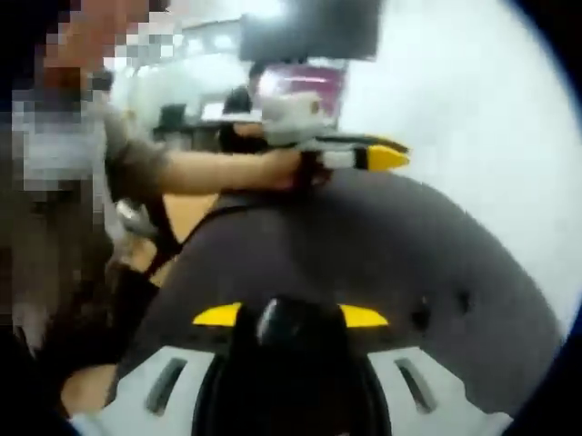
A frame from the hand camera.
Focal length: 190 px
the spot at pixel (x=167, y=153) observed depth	10.6in
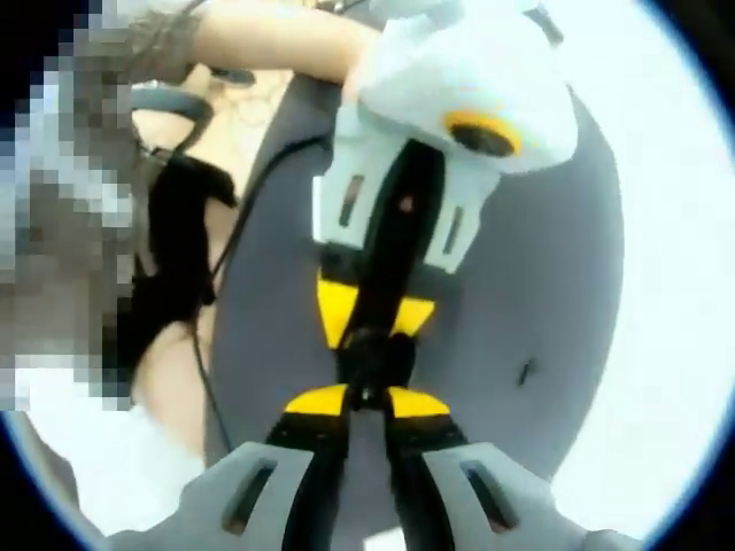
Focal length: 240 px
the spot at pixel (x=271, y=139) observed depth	5.5in
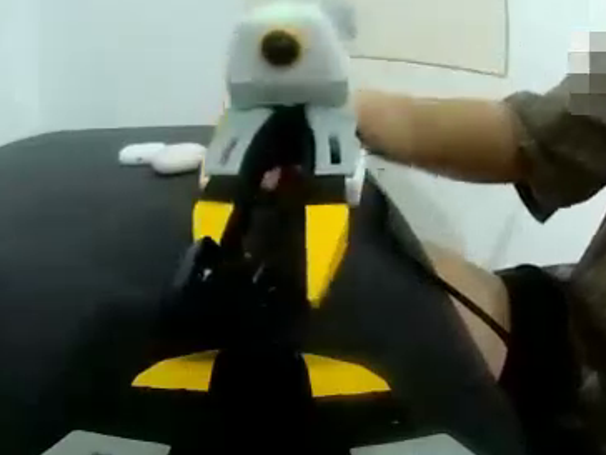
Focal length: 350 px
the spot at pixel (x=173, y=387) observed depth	3.2in
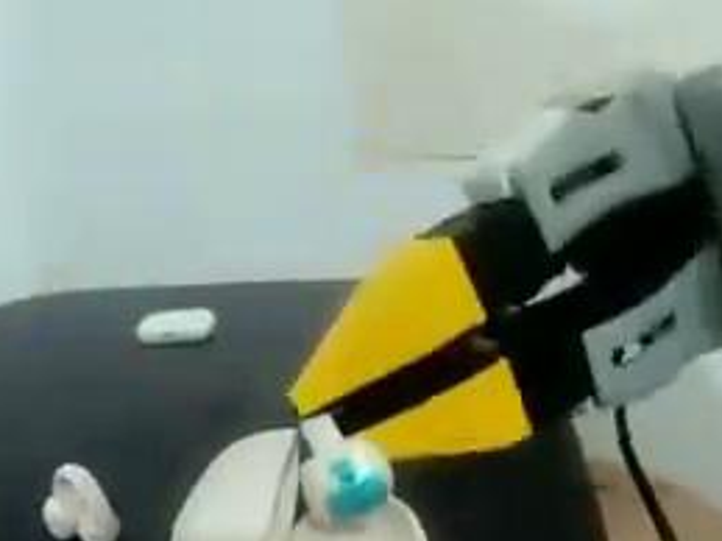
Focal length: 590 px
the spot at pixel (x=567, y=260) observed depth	5.3in
